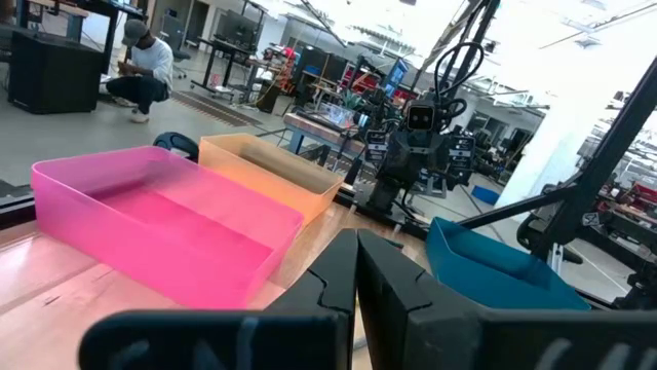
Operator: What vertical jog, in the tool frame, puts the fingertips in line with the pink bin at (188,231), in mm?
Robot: Go 153 mm down.
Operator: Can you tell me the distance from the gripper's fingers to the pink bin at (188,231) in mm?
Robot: The fingertips are 398 mm from the pink bin.
